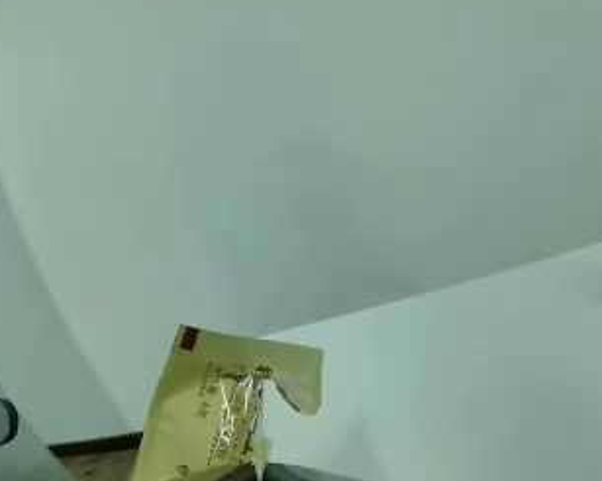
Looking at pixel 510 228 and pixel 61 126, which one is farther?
pixel 510 228

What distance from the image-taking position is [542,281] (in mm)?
309

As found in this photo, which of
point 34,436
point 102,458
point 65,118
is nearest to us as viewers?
point 34,436

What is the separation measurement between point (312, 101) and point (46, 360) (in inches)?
58.76

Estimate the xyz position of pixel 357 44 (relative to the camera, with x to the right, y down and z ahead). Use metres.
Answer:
(0.188, -0.636, 0.917)

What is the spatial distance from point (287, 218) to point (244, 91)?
0.424 meters

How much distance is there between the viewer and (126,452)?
40.67 inches

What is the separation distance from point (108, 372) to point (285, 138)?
3.728 ft

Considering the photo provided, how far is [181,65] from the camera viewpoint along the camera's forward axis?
2.871 feet

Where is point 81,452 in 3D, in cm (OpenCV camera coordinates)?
(-114.6, 104.8, 102.1)

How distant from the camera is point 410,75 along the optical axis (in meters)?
0.943

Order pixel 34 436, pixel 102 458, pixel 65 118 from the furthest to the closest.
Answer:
pixel 102 458, pixel 65 118, pixel 34 436

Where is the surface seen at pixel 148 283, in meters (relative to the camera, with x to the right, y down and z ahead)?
(-0.544, 0.137, 0.964)

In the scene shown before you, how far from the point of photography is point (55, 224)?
2.950 feet

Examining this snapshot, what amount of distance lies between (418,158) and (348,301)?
0.541 metres

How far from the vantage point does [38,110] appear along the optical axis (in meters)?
0.836

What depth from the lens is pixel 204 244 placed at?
0.963m

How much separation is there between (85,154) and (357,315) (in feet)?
3.416

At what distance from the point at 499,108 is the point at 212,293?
1.219 metres

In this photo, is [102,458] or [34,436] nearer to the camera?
[34,436]

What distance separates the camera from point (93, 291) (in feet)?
3.103

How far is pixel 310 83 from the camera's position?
3.022ft

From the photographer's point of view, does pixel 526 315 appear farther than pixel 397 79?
No
